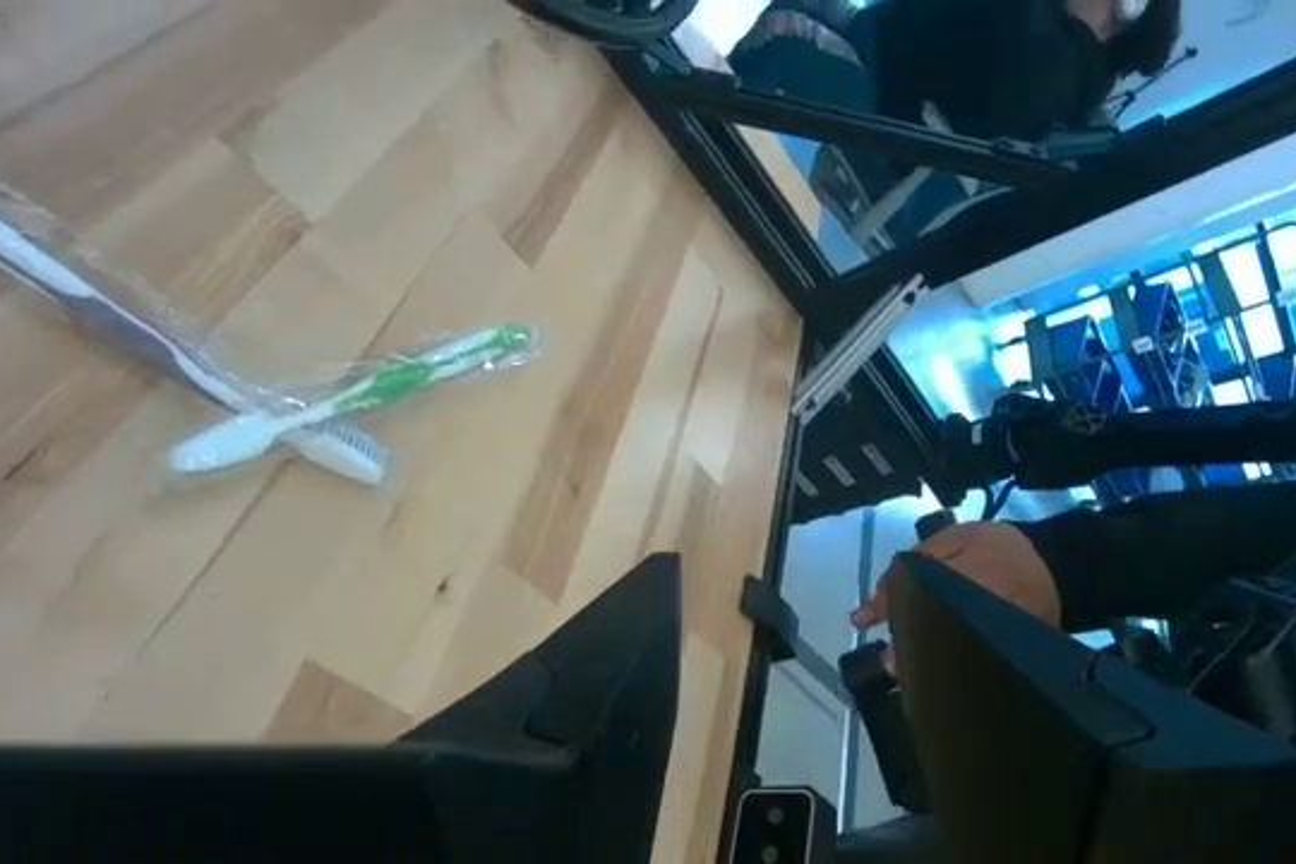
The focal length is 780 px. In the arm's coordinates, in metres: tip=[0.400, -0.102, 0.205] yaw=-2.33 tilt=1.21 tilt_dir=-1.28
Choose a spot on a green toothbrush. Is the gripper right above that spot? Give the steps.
Green toothbrush: at (402, 380)
Going straight down, the gripper lands at: (160, 766)
Gap right in the picture ≈ 0.031 m
Gap up in the picture ≈ 0.155 m
Picture right, in the arm's axes = (cos(yaw), sin(yaw)) = (cos(-2.33), sin(-2.33)) = (-0.688, -0.725)
Picture up, in the arm's axes = (-sin(yaw), cos(yaw)) = (0.725, -0.688)
Move = gap right × picture right + gap up × picture up = 0.031 × (-0.688, -0.725) + 0.155 × (0.725, -0.688) = (0.091, -0.129) m
New position = tip + move = (0.400, -0.102) + (0.091, -0.129) = (0.491, -0.231) m
Distance to move = √(0.091² + (-0.129)²) = 0.158 m
Lined up (within 0.02 m)? 0.158 ≥ 0.02, so no
